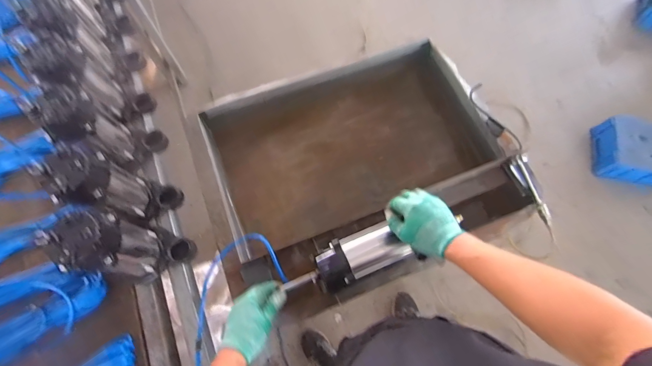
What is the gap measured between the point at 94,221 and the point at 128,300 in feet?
0.852

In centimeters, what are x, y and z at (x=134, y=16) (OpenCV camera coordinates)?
(-80.8, -70.2, 138.9)

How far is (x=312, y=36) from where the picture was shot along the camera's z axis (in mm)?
2024

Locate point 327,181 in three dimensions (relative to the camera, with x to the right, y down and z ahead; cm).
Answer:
(0.4, -0.4, 91.5)

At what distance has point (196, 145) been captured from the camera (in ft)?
2.723

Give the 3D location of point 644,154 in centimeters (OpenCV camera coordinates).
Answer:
(138.6, -12.5, 143.4)

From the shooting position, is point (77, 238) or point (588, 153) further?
point (588, 153)

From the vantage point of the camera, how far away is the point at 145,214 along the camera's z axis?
2.385 feet

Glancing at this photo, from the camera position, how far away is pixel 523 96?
5.574 feet

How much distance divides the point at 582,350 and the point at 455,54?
70.49 inches

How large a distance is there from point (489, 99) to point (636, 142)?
636mm

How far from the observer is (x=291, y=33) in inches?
82.16

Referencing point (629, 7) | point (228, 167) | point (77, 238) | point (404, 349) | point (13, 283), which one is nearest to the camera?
point (404, 349)

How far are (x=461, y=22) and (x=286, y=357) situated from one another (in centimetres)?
193.7

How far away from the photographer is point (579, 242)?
1.586m

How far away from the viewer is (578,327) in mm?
384

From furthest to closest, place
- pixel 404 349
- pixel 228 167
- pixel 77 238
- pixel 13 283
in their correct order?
pixel 228 167, pixel 13 283, pixel 77 238, pixel 404 349

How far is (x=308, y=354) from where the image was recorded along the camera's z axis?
1.322 meters

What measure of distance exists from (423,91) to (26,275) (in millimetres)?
1005

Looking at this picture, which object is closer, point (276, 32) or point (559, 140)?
point (559, 140)

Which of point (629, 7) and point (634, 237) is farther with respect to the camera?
point (629, 7)

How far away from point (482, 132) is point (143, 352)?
0.938 meters

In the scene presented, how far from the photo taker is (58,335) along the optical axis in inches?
26.27
